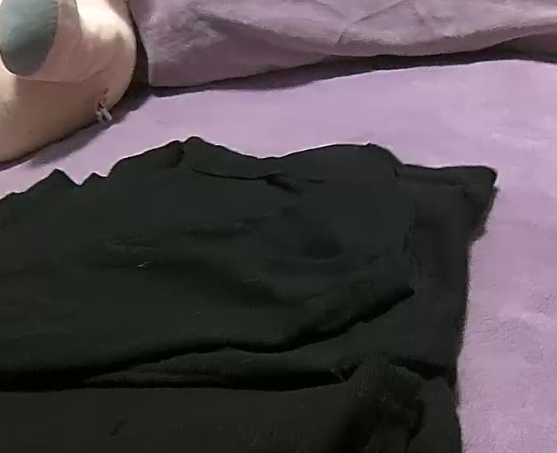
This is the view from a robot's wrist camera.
Q: Pixel (162,108) and pixel (382,251): which one is nearer to the camera? Reply in plain English.
A: Pixel (382,251).
Q: how far pixel (272,395) from pixel (4,12)
Reply in plain English.
A: That's roughly 48.5 centimetres.
Q: Tell me how far into the scene pixel (407,218) sits, measured from the camera. Reply in plain English.
A: Looks like 26.0 centimetres.
Q: By how much does the camera's distance to pixel (43,343) exceed its distance to pixel (272,395)? Reply in plain English.
A: It's 5.6 centimetres deeper.
Q: By what amount is pixel (4,12) deeper than pixel (51,309)? Reply in plain English.
A: Something like 22.5 centimetres.
